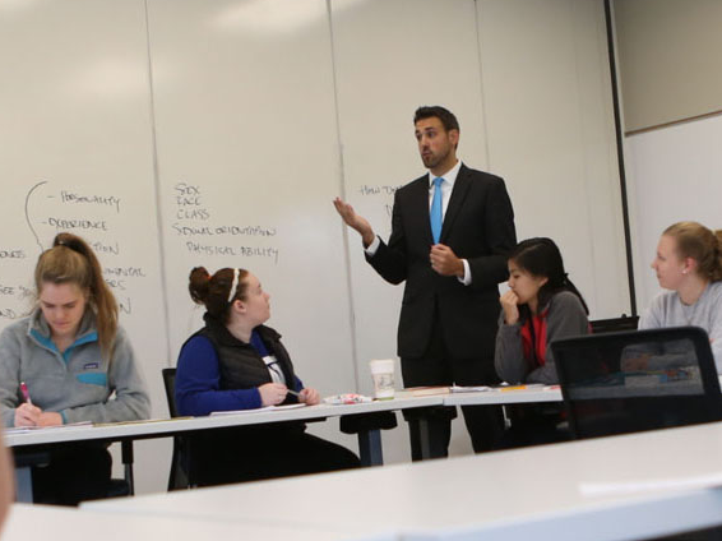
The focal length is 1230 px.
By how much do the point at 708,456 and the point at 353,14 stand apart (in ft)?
18.7

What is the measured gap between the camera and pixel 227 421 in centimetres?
381

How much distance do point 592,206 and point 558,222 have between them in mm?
343

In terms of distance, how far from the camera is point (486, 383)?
5.24 metres

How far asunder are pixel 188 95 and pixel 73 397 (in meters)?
2.49

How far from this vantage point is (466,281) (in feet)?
16.9

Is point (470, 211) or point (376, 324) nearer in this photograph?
point (470, 211)

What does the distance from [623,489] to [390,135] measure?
588cm

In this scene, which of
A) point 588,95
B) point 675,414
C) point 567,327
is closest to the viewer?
point 675,414

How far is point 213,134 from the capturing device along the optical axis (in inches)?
241

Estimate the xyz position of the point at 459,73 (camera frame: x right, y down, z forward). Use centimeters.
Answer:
(57, -113, 706)

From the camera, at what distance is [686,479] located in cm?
95

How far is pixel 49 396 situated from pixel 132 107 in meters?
2.32

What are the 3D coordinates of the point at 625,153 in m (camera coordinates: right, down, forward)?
(1.68, -0.74, 7.78)

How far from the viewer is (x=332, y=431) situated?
6.46 m

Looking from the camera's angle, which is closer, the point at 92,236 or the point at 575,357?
the point at 575,357

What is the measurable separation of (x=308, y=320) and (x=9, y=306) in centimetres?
158

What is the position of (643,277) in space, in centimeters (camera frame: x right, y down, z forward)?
(177, 4, 772)

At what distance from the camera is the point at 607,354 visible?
2477 millimetres

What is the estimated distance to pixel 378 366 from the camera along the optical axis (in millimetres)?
4414

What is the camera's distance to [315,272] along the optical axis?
6.38 meters

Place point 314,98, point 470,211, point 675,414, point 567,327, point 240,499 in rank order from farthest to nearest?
1. point 314,98
2. point 470,211
3. point 567,327
4. point 675,414
5. point 240,499

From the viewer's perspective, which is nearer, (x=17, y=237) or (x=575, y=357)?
(x=575, y=357)
